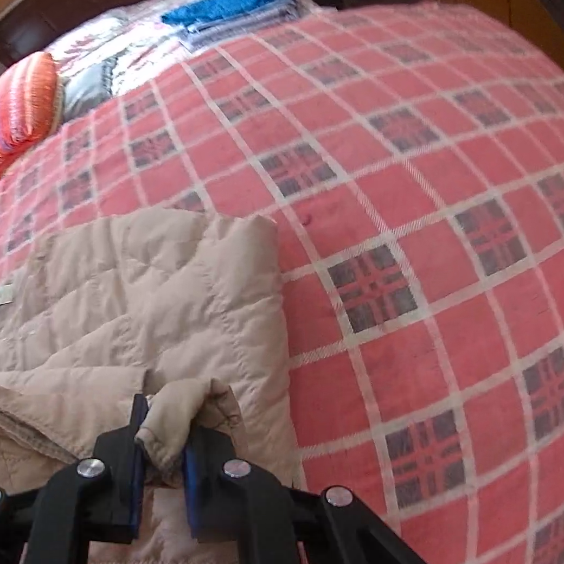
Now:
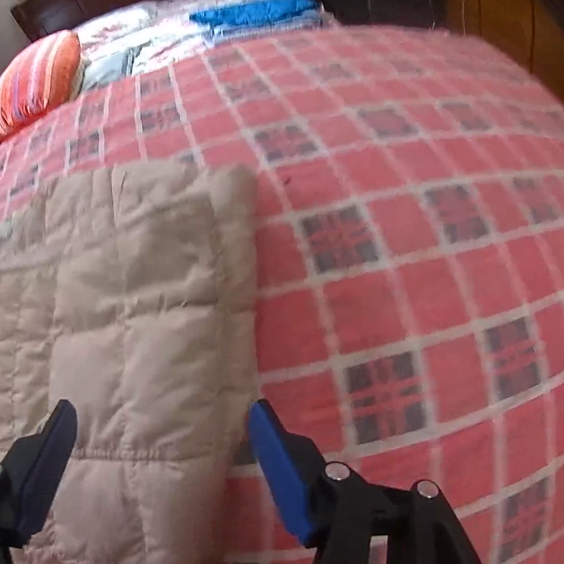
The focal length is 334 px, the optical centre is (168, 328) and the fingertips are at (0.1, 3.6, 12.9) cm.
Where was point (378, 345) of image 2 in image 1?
[421, 407]
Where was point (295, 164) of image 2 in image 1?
[314, 197]
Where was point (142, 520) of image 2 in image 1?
out of view
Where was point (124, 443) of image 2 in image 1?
[165, 558]
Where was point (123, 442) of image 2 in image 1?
[164, 557]
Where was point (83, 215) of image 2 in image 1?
[87, 279]
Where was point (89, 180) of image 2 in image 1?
[88, 237]
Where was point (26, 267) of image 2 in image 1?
[36, 341]
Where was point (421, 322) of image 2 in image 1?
[461, 374]
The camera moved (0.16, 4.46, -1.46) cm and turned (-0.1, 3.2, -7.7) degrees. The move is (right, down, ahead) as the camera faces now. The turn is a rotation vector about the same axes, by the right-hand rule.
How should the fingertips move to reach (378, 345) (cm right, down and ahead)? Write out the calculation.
Match in image 1: (421, 407)
Lens distortion: too large to triangulate
Estimated depth ≈ 14.5 cm
Right of the camera ≈ 10.6 cm
Down from the camera ≈ 0.9 cm
From the fingertips = (right, down, depth) - fingertips = (10.6, 0.9, 14.5) - (0.1, 3.6, 12.9) = (10.5, -2.7, 1.6) cm
Between the fingers? no
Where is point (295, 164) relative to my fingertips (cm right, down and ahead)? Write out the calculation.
Match in image 1: (314, 197)
Lens distortion: too large to triangulate
Estimated depth ≈ 20.1 cm
Right of the camera ≈ 8.9 cm
Down from the camera ≈ -11.5 cm
From the fingertips = (right, down, depth) - fingertips = (8.9, -11.5, 20.1) - (0.1, 3.6, 12.9) = (8.8, -15.1, 7.2) cm
Between the fingers? no
